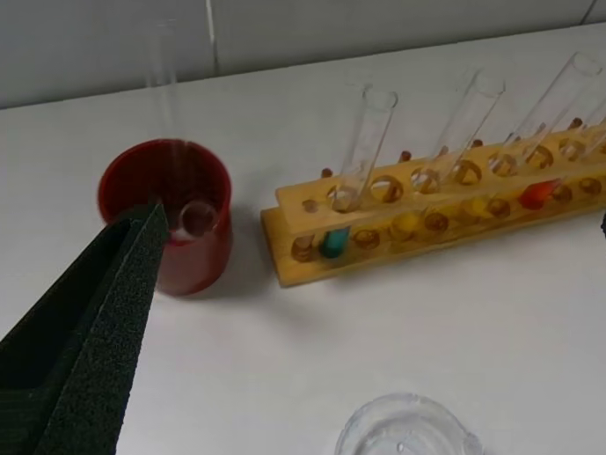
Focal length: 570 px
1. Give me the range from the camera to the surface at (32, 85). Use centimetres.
It's 49.9 centimetres away.
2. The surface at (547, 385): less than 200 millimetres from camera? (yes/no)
No.
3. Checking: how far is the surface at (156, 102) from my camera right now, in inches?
Depth: 20.5 inches.
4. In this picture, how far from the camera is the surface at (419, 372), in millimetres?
Looks like 408 millimetres.
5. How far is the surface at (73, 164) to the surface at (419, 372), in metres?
I get 0.326 metres.
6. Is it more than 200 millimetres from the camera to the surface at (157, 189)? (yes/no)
Yes.
